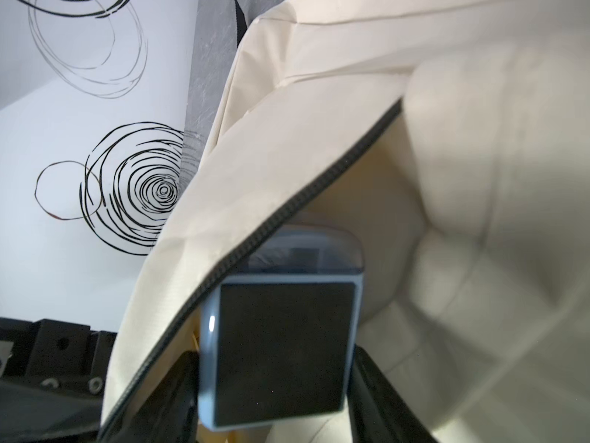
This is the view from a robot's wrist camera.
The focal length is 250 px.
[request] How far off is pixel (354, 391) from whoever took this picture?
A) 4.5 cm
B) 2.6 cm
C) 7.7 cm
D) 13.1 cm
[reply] C
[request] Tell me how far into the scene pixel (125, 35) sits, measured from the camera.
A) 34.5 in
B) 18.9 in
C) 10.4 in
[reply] B
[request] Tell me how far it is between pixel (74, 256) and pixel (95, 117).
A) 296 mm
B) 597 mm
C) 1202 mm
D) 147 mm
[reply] A
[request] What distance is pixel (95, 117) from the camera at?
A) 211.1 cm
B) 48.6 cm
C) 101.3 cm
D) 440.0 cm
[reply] B
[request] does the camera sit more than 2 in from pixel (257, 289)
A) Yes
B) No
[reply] A
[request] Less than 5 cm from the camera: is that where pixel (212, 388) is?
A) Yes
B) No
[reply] B
